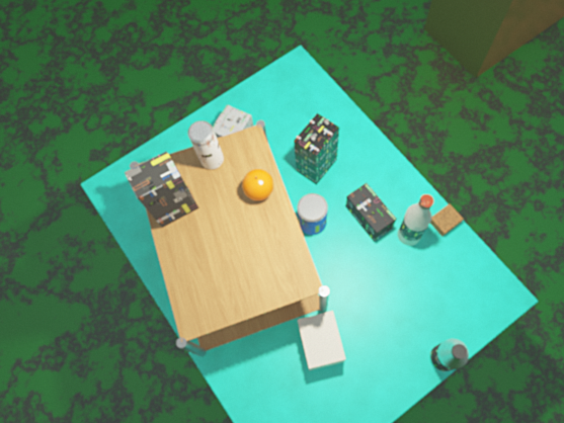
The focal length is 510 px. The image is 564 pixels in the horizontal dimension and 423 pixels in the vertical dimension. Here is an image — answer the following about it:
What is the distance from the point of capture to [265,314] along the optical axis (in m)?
1.25

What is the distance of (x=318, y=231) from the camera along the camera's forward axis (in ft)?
4.25

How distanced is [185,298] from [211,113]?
60.7cm

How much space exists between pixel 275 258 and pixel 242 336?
0.837 feet

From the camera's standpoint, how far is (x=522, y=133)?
2.14 meters

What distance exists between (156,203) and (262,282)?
0.900ft

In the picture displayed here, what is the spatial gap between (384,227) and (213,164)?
1.433ft

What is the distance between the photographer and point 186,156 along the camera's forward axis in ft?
3.95

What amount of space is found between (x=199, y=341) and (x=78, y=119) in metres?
1.48

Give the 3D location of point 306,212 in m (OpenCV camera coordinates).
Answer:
(0.059, 0.002, 1.226)

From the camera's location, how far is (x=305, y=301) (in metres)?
1.25

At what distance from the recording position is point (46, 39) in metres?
2.48

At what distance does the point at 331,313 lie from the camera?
1.18m

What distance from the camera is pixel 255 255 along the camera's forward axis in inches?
43.49

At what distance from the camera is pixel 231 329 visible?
1.24 m

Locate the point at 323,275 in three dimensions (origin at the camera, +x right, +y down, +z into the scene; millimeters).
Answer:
(105, 163, 1278)

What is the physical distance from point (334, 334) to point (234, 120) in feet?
2.01

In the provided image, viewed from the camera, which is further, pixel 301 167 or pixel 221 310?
pixel 301 167

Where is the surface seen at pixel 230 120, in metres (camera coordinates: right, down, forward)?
(-0.137, -0.240, 1.360)
